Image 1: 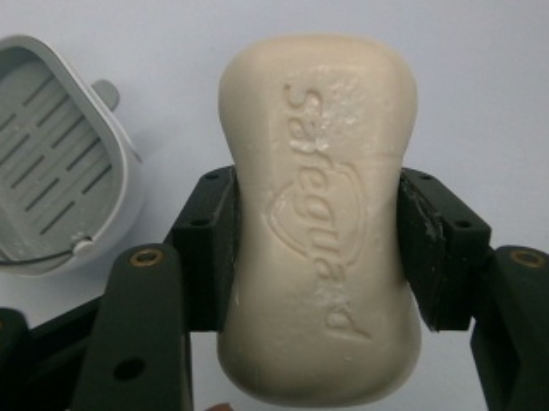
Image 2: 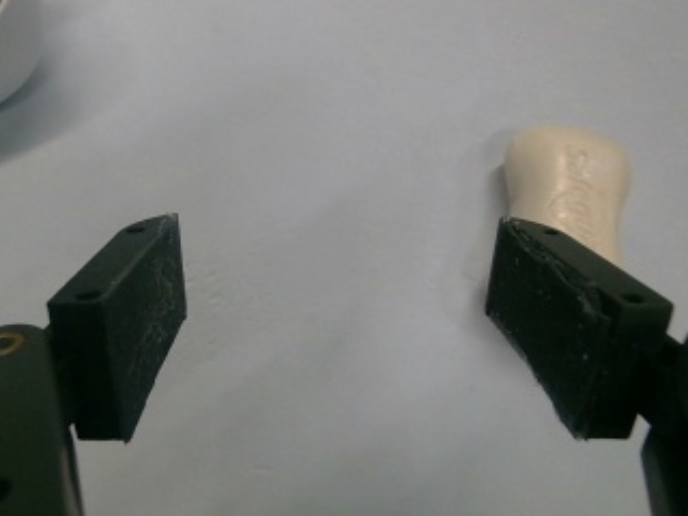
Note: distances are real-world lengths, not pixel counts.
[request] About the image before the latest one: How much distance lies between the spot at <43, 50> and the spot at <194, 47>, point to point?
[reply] 9.2 cm
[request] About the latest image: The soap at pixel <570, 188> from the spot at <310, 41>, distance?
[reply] 14.1 cm
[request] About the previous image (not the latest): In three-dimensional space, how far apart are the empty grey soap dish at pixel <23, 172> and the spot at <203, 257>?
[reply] 17.1 cm
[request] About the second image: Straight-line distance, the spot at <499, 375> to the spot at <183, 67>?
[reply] 19.7 cm
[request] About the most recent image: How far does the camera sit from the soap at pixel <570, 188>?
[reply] 18.5 cm
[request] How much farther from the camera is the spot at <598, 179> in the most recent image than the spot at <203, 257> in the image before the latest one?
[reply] 10.9 cm
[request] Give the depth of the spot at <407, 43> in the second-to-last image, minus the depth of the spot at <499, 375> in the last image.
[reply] 6.1 cm
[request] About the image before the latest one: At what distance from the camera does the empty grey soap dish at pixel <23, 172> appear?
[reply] 20.0 cm
